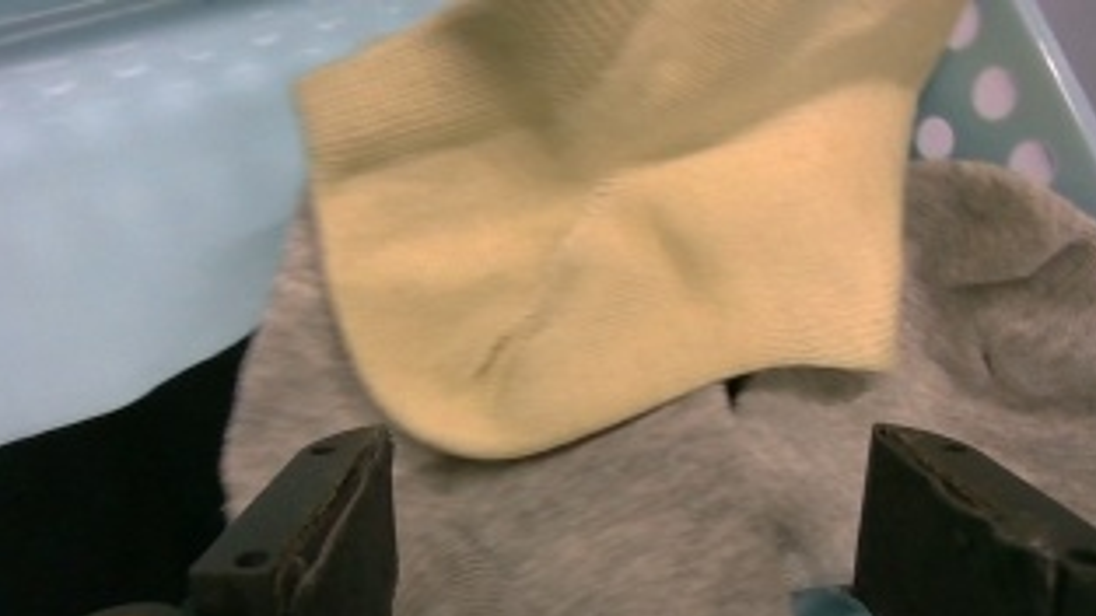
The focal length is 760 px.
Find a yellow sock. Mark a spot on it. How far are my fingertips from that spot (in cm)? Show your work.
Where the fingertips would meet: pixel (631, 471), depth ≈ 11.4 cm
Yellow sock: pixel (614, 225), depth ≈ 12.3 cm
Forward = object depth − fingertip depth = 12.3 − 11.4 = 0.9 cm
Right of the fingertips ≈ -0.2 cm
Down from the fingertips ≈ -3.9 cm
Distance = √(forward² + right² + down²) = √(0.9² + (-0.2)² + (-3.9)²) = 4.0 cm
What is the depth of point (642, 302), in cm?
11.9
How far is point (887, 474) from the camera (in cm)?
9.0
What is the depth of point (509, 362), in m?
0.118
